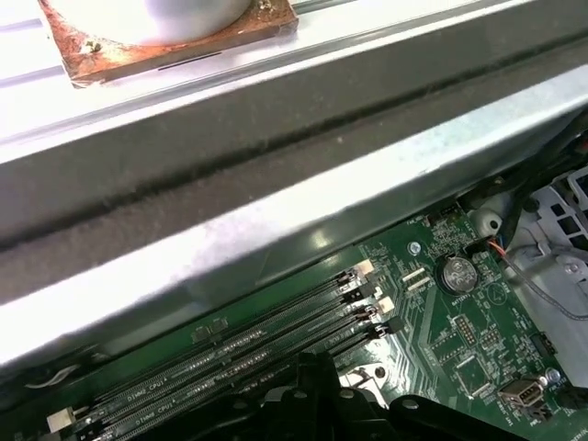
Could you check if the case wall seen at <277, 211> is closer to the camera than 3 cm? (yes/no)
No.

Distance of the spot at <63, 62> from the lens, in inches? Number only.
8.6

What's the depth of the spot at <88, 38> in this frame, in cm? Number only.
22.6

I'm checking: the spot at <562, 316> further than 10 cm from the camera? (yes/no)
Yes.

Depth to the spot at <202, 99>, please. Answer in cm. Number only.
4.1

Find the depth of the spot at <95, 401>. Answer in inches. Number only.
6.1

